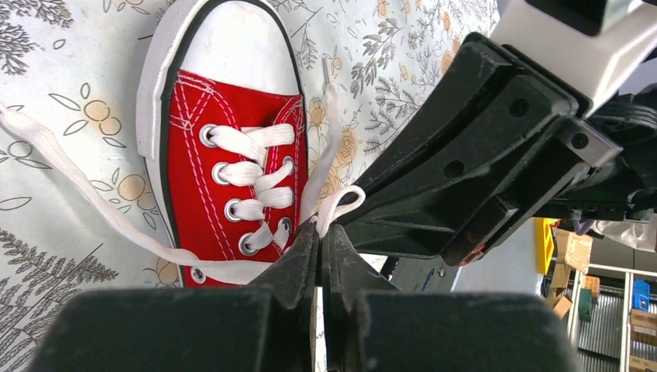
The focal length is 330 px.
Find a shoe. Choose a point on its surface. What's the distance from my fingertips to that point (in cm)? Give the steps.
Where the fingertips would meet: pixel (325, 231), depth: about 14.9 cm
Shoe: pixel (222, 112), depth: about 14.2 cm
Ahead = object depth - fingertip depth = 14.2 - 14.9 = -0.7 cm
Right of the fingertips: about -4.4 cm
Down from the fingertips: about -5.2 cm
Total distance = sqrt(ahead^2 + right^2 + down^2) = sqrt((-0.7)^2 + (-4.4)^2 + (-5.2)^2) = 6.8 cm
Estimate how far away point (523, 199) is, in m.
0.157
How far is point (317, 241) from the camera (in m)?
0.118
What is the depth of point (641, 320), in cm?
315.7
